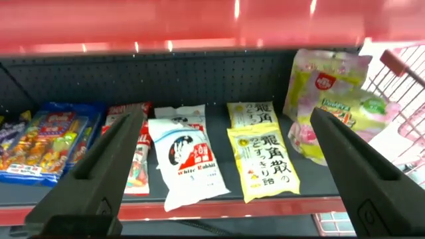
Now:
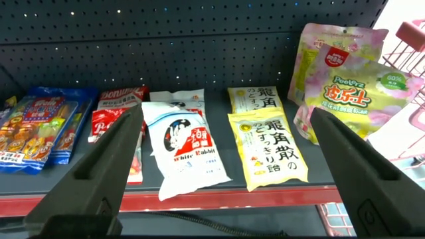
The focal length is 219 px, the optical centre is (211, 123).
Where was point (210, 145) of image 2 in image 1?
[210, 159]
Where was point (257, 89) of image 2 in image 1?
[254, 105]
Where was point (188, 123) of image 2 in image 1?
[191, 140]
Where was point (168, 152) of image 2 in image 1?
[172, 166]
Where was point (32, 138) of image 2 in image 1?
[47, 152]
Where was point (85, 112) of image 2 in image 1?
[95, 126]
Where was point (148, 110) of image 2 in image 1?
[154, 127]
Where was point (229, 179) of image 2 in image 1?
[228, 191]
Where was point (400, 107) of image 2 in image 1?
[380, 129]
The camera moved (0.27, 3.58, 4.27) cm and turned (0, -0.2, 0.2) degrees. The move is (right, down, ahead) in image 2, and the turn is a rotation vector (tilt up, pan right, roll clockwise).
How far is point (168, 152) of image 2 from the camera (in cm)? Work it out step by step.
Match in image 1: (172, 166)
Lens distortion: small
Corrected for the turn = (172, 166) rotated by (0, 0.2, -0.2) degrees = (173, 166)
Disparity in y = 166 − 152 = 14 px
Pixels from centre = 166 − 123 = 43 px
Depth = (focal length × move down − pixels from centre × move ahead) / disparity = (219 × 3.58 − 43 × 4.27) / 14 = (784.02 − 183.61) / 14 = 600.41 / 14 = 42.9 cm
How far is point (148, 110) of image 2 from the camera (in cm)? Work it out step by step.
Match in image 1: (154, 127)
Lens distortion: small
Corrected for the turn = (154, 127) rotated by (0, 0.2, -0.2) degrees = (155, 127)
Disparity in y = 127 − 110 = 17 px
Pixels from centre = 127 − 123 = 4 px
Depth = (focal length × move down − pixels from centre × move ahead) / disparity = (219 × 3.58 − 4 × 4.27) / 17 = (784.02 − 17.08) / 17 = 766.94 / 17 = 45.1 cm
